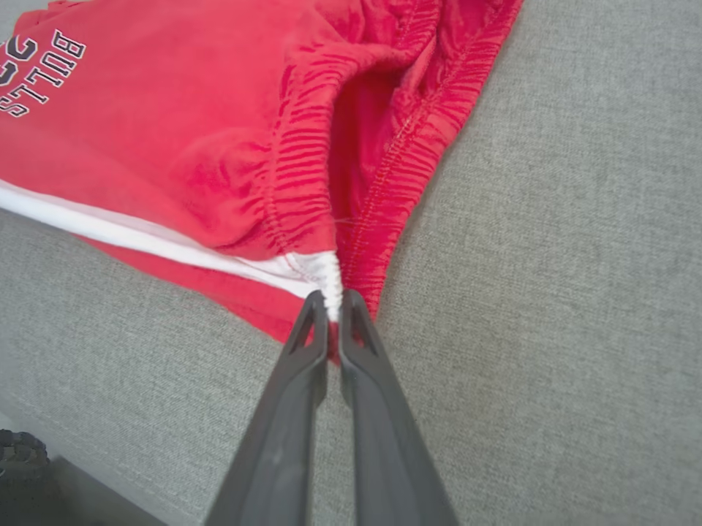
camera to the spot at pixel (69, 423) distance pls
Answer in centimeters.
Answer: 14.0 cm
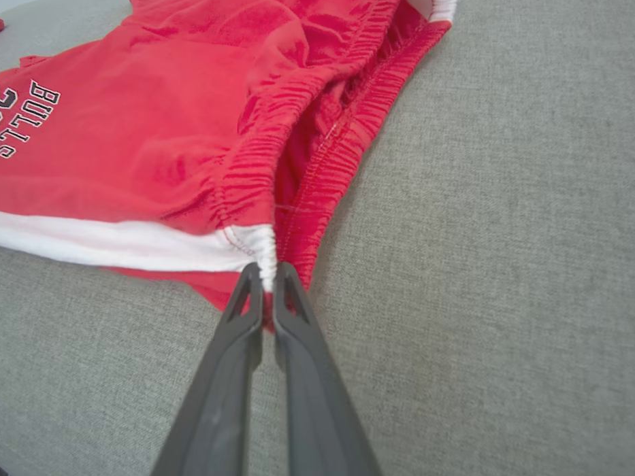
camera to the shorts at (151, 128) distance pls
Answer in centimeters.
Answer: 17.0 cm
